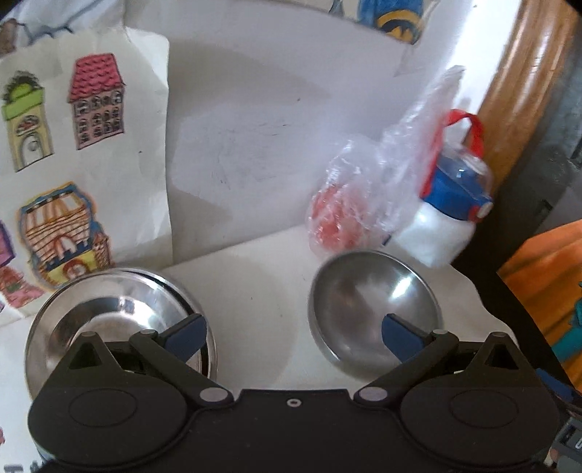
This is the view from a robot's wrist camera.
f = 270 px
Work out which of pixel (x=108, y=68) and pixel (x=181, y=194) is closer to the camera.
pixel (x=108, y=68)
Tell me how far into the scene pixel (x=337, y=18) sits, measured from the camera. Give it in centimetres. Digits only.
15.7
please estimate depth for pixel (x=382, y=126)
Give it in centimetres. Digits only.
28.7
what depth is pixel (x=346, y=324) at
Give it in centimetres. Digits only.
22.4
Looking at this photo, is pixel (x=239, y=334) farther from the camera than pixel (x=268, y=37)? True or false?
True.
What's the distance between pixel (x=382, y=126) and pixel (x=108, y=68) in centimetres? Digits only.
28.4
